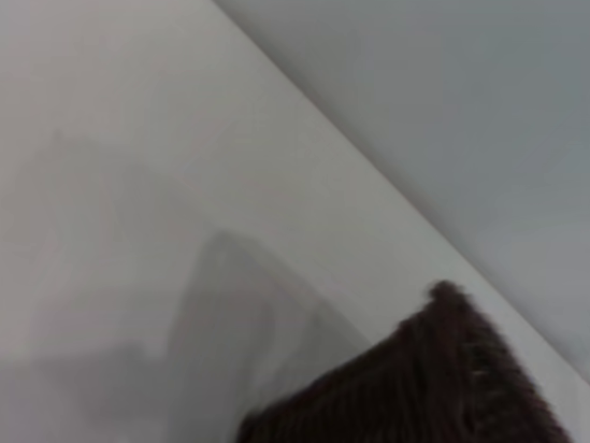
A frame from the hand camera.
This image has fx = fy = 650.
1. Distance from the worktop @ (91, 128) to point (159, 251)?
6.7 centimeters
2. I want to know how far point (158, 16) is from the camera.
37.7 centimeters
3. depth from camera for point (527, 348)
59.3 centimeters
4. Camera distance of the worktop @ (91, 128)?
31.8 centimeters
